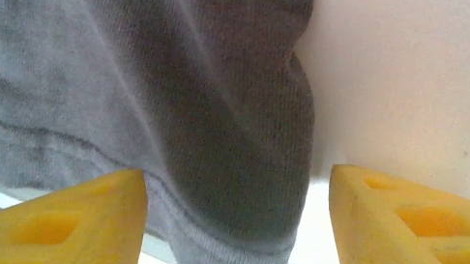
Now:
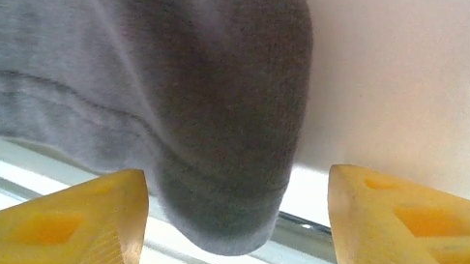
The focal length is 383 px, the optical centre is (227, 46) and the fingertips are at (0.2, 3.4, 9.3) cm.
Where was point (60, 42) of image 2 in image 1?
[85, 103]
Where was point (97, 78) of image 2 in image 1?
[118, 139]
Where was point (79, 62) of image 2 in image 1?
[103, 123]
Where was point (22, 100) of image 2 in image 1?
[50, 155]
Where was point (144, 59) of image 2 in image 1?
[163, 130]
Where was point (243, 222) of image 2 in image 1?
out of view
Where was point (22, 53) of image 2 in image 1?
[51, 112]
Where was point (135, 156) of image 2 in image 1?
[152, 211]
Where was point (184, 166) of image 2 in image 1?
[198, 226]
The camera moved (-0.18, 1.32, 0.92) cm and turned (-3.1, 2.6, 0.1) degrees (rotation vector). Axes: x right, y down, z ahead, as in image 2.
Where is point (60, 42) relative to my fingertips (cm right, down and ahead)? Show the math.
In image 1: (85, 103)
Lens distortion: small
Corrected for the turn = (85, 103) rotated by (3.1, -2.6, -0.1) degrees = (66, 83)
Parallax in y = 83 - 42 = 41 px
Pixels from centre = 83 - 46 = 37 px
Depth = (focal length * move down - pixels from centre * move ahead) / parallax = (383 * 1.32 - 37 * 0.92) / 41 = (505.56 - 34.04) / 41 = 471.52 / 41 = 11.5 cm
Right of the camera = (x - centre x) * depth / focal length = (60 - 227) * 11.5 / 383 = -5.0 cm
Down from the camera = (y - centre y) * depth / focal length = (42 - 46) * 11.5 / 383 = -0.1 cm
From the fingertips = (right, down, depth) - fingertips = (-5.0, -0.1, 11.5) - (0.2, 3.4, 9.3) = (-5.2, -3.5, 2.2) cm
Between the fingers? no
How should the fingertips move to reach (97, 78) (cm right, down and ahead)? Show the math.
In image 1: (118, 139)
Lens distortion: small
Corrected for the turn = (118, 139) rotated by (3.1, -2.6, -0.1) degrees = (100, 119)
Parallax in y = 119 - 78 = 41 px
Pixels from centre = 119 - 46 = 73 px
Depth = (focal length * move down - pixels from centre * move ahead) / parallax = (383 * 1.32 - 73 * 0.92) / 41 = (505.56 - 67.16) / 41 = 438.4 / 41 = 10.7 cm
Right of the camera = (x - centre x) * depth / focal length = (97 - 227) * 10.7 / 383 = -3.6 cm
Down from the camera = (y - centre y) * depth / focal length = (78 - 46) * 10.7 / 383 = 0.9 cm
From the fingertips = (right, down, depth) - fingertips = (-3.6, 0.9, 10.7) - (0.2, 3.4, 9.3) = (-3.8, -2.5, 1.4) cm
Between the fingers? no
